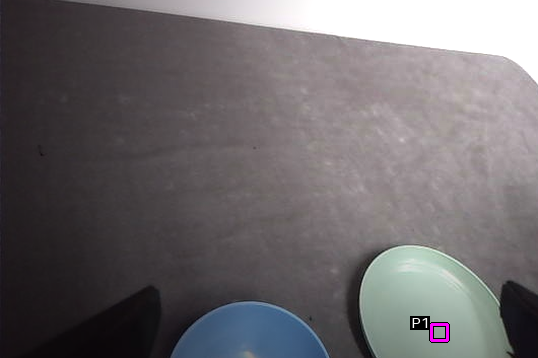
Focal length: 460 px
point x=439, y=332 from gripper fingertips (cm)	43.7
